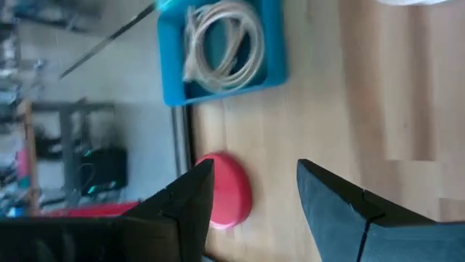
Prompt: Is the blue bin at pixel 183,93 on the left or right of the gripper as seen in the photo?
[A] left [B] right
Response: A

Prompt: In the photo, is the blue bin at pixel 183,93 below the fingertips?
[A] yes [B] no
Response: B

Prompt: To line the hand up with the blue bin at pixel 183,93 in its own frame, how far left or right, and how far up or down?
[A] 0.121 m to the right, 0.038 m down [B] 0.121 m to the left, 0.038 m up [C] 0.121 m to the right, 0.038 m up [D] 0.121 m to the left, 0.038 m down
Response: D

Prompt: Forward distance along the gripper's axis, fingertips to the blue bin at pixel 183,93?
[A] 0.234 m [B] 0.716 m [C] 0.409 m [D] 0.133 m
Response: C

